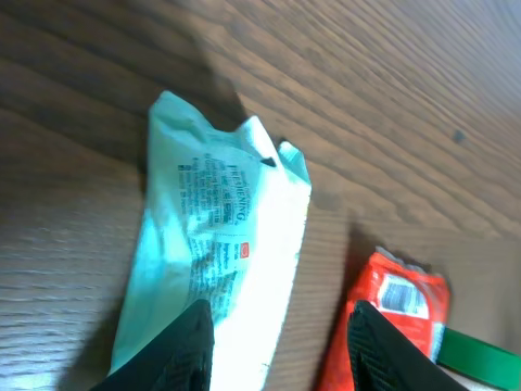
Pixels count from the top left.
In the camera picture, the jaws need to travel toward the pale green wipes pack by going up.
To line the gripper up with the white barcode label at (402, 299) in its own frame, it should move 7.5 centimetres to the right and 7.6 centimetres down.
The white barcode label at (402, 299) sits 14.0 centimetres from the gripper's fingertips.
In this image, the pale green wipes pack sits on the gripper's left.
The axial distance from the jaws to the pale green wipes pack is 3.7 centimetres.
